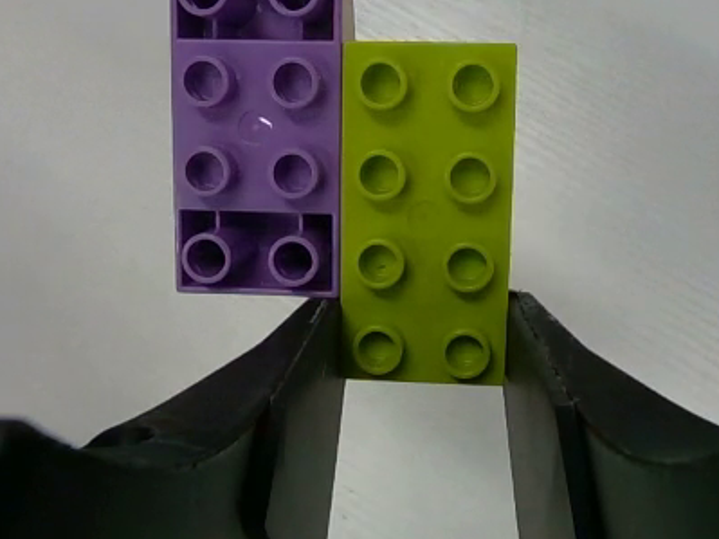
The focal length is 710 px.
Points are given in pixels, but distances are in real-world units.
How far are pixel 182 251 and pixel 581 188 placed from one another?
0.564 ft

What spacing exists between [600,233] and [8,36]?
0.267 metres

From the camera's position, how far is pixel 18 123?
314 mm

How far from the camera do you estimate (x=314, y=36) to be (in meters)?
0.127

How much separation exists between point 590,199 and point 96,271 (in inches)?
7.87

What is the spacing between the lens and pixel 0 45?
31.8 cm

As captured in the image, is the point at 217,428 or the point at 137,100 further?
the point at 137,100

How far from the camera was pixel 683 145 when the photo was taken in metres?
0.249

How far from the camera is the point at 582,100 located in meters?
0.258

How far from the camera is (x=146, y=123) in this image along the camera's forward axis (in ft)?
0.982

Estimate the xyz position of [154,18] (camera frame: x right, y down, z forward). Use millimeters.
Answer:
(-87, -106, 301)

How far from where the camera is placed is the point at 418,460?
0.268 metres

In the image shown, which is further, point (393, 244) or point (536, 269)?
point (536, 269)

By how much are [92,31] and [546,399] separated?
284mm

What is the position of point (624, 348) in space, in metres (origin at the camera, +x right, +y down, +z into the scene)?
(0.096, 0.029, 0.252)

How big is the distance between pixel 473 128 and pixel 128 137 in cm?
21.5

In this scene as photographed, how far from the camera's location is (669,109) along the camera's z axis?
250 millimetres

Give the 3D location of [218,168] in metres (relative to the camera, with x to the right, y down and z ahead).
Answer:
(-0.025, -0.018, 0.130)

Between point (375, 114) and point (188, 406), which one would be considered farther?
point (375, 114)

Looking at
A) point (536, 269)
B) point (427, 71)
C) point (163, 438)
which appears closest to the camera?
point (163, 438)

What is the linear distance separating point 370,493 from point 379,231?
0.169m

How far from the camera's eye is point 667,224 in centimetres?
24.9

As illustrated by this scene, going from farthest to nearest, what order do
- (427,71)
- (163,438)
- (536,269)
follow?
(536,269)
(427,71)
(163,438)
